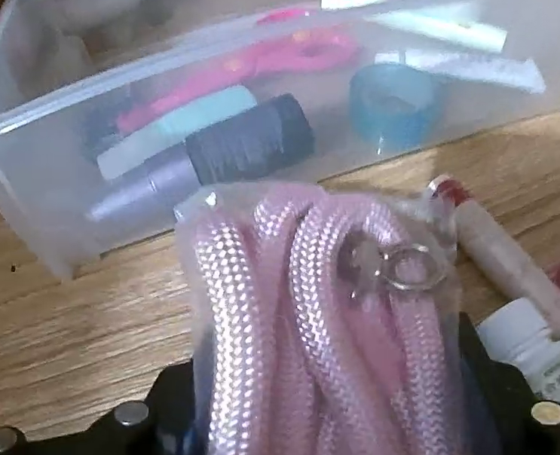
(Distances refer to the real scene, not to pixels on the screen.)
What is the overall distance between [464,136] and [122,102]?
14.2 centimetres

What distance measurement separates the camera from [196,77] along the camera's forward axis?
123mm

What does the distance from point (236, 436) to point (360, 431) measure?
0.025m

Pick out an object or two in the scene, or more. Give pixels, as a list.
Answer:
- clear plastic bin (56, 203)
- coiled pink rope (335, 399)

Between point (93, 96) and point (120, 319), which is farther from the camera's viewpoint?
point (120, 319)

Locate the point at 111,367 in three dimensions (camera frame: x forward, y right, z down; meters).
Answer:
(0.145, -0.058, 0.047)

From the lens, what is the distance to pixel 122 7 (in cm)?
24.1

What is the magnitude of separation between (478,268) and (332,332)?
0.079 metres

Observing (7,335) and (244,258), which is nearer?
(244,258)

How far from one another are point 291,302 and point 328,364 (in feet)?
0.054

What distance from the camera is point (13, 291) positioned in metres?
0.167

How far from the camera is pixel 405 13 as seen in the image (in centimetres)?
12.7

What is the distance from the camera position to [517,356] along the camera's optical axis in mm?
105

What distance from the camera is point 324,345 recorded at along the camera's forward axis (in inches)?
3.80

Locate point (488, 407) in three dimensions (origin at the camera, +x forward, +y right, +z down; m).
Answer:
(0.079, 0.039, 0.036)

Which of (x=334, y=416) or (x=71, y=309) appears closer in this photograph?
(x=334, y=416)

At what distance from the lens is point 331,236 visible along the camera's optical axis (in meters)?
0.110

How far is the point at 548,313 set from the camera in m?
0.125
